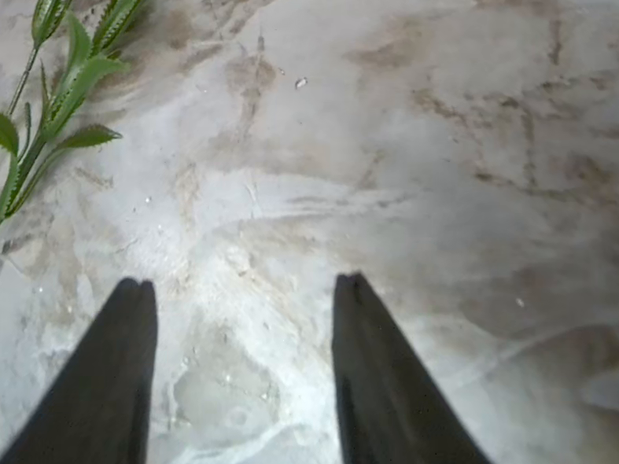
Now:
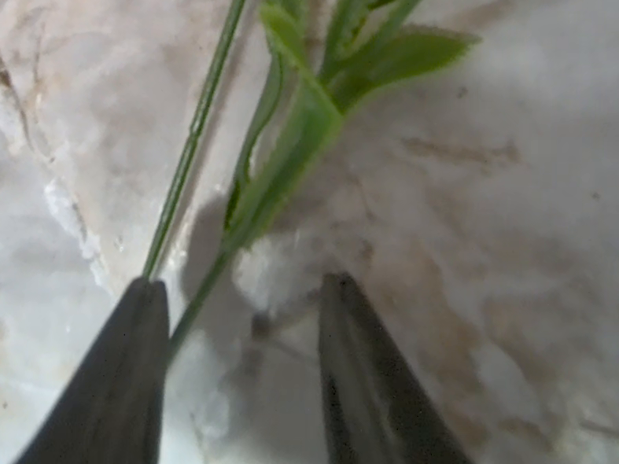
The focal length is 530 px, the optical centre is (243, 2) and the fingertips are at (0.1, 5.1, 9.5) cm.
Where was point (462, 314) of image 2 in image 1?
[77, 257]
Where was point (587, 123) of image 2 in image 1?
[139, 174]
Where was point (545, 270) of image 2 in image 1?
[110, 242]
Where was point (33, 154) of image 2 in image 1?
out of view
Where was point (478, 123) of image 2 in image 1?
[103, 165]
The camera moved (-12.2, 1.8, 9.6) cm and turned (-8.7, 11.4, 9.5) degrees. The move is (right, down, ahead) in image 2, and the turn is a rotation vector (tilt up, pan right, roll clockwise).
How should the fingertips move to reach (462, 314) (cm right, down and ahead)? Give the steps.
Match in image 1: (77, 257)
Lens distortion: small
With the camera's turn undone = (77, 257) rotated by (8.7, -11.4, -9.5) degrees = (8, 211)
Shift in x = 8 - 462 = -454 px
Pixels from centre = 8 - 243 = -235 px
Depth = (focal length * move right - pixels from centre * move ahead) / shift = (530 * (-12.2) - (-235) * 9.6) / (-454) = (-6466 - (-2256)) / (-454) = -4210 / (-454) = 9.3 cm
Right of the camera ~ 3.8 cm
Down from the camera ~ 5.1 cm
From the fingertips = (right, down, depth) - fingertips = (3.8, 5.1, 9.3) - (0.1, 5.1, 9.5) = (3.7, 0.0, -0.2) cm
Between the fingers? maybe
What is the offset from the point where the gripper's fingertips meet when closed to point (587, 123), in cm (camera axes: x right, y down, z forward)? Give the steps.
Match in image 1: (139, 174)
Lens distortion: small
With the camera's turn undone = (139, 174) rotated by (8.7, -11.4, -9.5) degrees = (55, 119)
Shift in x = 55 - 587 = -532 px
Pixels from centre = 55 - 243 = -188 px
Depth = (focal length * move right - pixels from centre * move ahead) / shift = (530 * (-12.2) - (-188) * 9.6) / (-532) = (-6466 - (-1804.8)) / (-532) = -4661.2 / (-532) = 8.8 cm
Right of the camera = (x - centre x) * depth / focal length = (587 - 243) * 8.8 / 530 = 5.7 cm
Down from the camera = (y - centre y) * depth / focal length = (123 - 2) * 8.8 / 530 = 2.0 cm
From the fingertips = (right, down, depth) - fingertips = (5.7, 2.0, 8.8) - (0.1, 5.1, 9.5) = (5.6, -3.1, -0.7) cm
Between the fingers? no
